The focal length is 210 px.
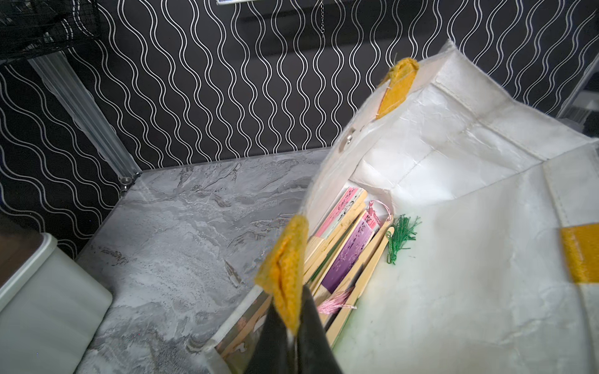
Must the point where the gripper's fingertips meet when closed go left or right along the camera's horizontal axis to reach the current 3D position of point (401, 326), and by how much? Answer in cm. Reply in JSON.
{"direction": "right", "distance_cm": 12.6}

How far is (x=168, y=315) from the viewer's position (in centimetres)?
28.7

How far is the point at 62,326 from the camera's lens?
0.775ft

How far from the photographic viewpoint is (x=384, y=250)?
0.309 metres

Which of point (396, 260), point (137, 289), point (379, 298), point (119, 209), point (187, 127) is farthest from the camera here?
point (187, 127)

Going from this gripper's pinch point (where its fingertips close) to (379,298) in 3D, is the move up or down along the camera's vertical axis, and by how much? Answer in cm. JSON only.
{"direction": "down", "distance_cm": 9.7}

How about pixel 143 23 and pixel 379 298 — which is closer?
pixel 379 298

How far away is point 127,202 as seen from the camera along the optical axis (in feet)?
1.522

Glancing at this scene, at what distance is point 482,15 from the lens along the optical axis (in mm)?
423

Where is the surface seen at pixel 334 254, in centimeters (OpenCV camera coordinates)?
(4.9, 9.0, 25.9)

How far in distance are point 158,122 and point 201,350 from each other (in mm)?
470

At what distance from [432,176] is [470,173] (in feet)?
0.133

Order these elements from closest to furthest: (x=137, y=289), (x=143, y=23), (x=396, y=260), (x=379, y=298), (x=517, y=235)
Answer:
(x=517, y=235) < (x=379, y=298) < (x=396, y=260) < (x=137, y=289) < (x=143, y=23)

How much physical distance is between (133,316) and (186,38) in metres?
0.463

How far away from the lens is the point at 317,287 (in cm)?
24.8

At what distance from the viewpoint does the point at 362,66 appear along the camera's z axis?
0.467 m

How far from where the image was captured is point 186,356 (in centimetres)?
25.1

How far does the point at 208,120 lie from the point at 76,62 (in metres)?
0.266

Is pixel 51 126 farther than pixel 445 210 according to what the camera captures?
Yes

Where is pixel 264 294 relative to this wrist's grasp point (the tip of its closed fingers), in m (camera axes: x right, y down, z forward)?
(-0.041, 0.096, 0.185)

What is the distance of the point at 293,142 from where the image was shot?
0.560 metres

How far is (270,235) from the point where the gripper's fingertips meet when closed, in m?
0.277

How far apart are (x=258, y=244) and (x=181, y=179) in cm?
28.0

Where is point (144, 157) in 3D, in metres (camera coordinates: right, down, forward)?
(-0.405, -0.048, 0.562)

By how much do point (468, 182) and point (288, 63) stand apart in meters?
0.386

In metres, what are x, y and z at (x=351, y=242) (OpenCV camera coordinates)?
(0.077, 0.083, 0.285)
